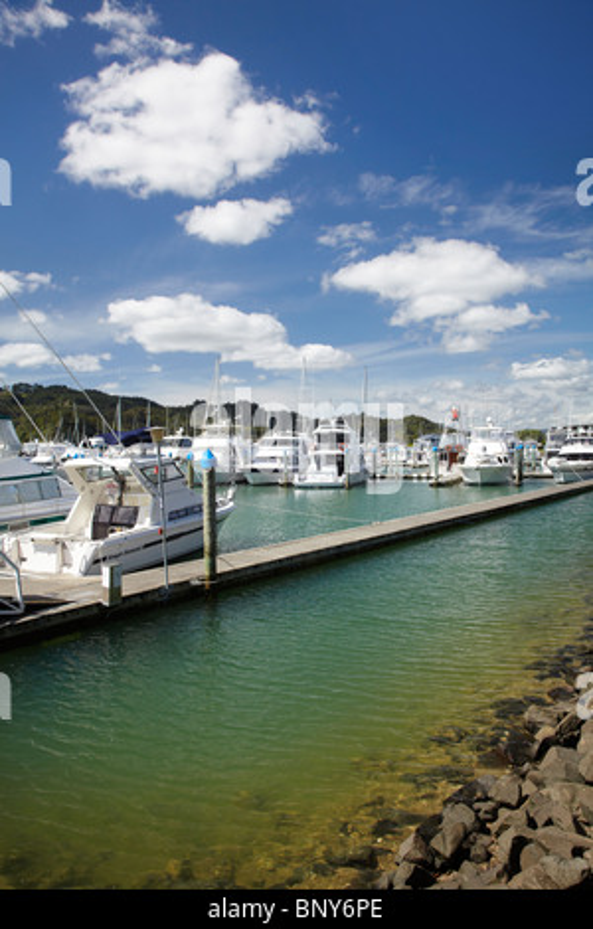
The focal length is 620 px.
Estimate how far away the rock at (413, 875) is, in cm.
502.7
